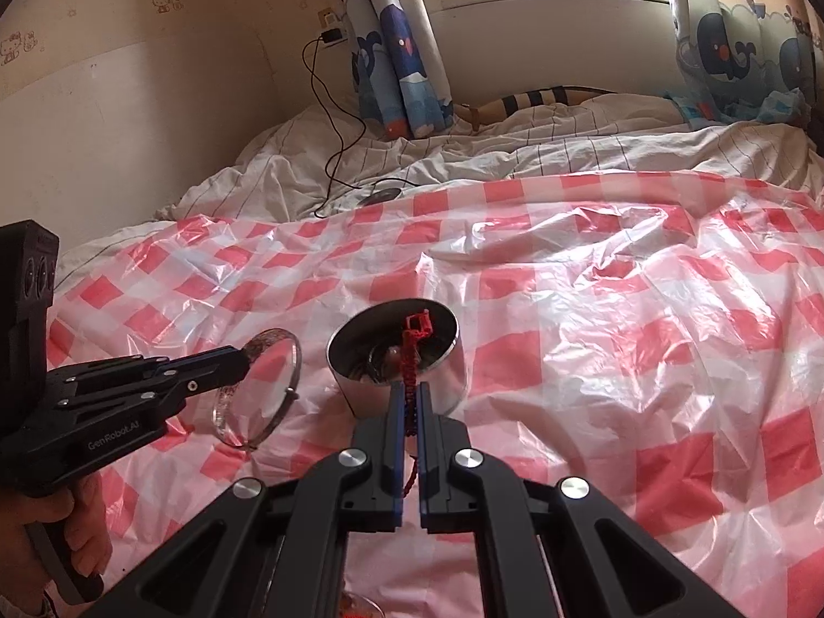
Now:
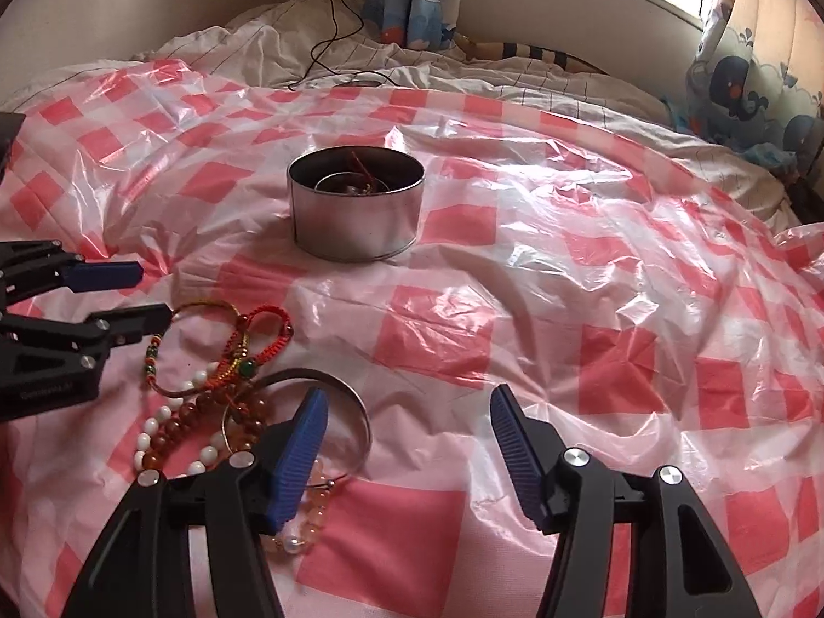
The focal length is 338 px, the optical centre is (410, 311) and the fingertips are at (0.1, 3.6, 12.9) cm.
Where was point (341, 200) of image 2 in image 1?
[385, 389]
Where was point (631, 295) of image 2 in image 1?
[686, 394]
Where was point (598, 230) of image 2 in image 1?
[646, 313]
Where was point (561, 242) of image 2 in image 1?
[609, 349]
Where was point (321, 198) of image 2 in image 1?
[366, 387]
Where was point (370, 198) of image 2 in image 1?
[411, 382]
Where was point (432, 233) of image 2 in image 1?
[481, 378]
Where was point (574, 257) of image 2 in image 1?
[624, 365]
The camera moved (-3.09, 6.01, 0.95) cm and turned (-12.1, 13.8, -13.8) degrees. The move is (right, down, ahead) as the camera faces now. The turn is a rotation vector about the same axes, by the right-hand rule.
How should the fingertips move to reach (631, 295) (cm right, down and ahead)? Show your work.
In image 1: (686, 394)
Lens distortion: too large to triangulate
Estimated depth: about 19.0 cm
Right of the camera: about 14.8 cm
Down from the camera: about -1.0 cm
From the fingertips = (right, down, depth) - fingertips = (14.8, -1.0, 19.0) - (0.1, 3.6, 12.9) = (14.7, -4.6, 6.1) cm
Would the fingertips close on that exact spot? no
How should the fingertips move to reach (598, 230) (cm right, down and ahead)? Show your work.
In image 1: (646, 313)
Lens distortion: too large to triangulate
Estimated depth: about 25.8 cm
Right of the camera: about 16.6 cm
Down from the camera: about -7.1 cm
From the fingertips = (right, down, depth) - fingertips = (16.6, -7.1, 25.8) - (0.1, 3.6, 12.9) = (16.5, -10.7, 12.9) cm
Would the fingertips close on that exact spot? no
